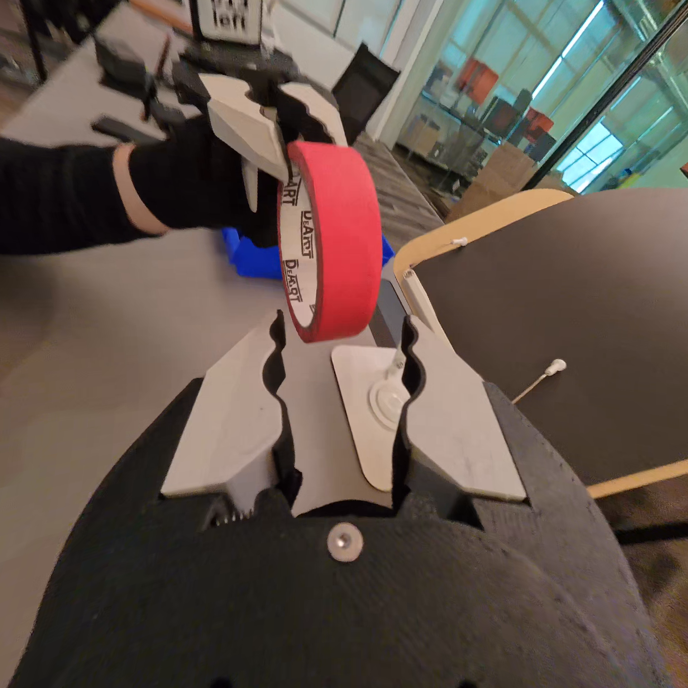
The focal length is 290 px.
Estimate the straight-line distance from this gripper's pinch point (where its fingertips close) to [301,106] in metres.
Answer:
0.130

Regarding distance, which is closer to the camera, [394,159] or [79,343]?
[79,343]

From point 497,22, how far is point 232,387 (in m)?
6.057

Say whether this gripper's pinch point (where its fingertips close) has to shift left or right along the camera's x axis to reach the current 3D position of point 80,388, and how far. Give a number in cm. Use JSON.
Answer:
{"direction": "left", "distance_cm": 26.5}

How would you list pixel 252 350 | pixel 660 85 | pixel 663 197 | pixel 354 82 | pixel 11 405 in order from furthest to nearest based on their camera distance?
pixel 660 85
pixel 354 82
pixel 663 197
pixel 11 405
pixel 252 350

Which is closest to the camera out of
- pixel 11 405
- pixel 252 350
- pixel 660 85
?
pixel 252 350

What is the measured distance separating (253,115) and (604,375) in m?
0.328

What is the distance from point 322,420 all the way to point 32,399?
0.291 metres

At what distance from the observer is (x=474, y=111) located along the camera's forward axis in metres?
4.365

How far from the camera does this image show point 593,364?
262 millimetres

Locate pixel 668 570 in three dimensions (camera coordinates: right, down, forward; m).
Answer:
(1.708, 1.192, 1.518)

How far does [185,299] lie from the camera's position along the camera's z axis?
41.0 centimetres

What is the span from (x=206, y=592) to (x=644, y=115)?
6.206 metres

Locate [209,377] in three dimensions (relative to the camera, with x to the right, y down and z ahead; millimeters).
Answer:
(-43, 11, 91)

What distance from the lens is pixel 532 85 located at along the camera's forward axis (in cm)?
438.2

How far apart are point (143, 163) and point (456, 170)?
5511mm

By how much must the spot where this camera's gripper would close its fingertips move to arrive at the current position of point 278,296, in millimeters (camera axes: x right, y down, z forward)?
(-113, -67, 345)

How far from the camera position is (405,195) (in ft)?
11.848

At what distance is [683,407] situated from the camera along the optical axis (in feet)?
0.745

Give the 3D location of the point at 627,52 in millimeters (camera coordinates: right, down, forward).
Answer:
(3943, -4047, 4013)

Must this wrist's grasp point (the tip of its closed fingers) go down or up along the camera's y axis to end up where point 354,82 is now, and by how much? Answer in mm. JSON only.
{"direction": "up", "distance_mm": 1321}

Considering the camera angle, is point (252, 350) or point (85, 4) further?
point (85, 4)

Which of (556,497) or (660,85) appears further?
(660,85)

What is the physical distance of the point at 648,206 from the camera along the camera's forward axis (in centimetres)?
33.8

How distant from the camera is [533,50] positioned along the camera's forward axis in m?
4.109

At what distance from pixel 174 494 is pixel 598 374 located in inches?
12.90

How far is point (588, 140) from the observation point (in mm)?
4110
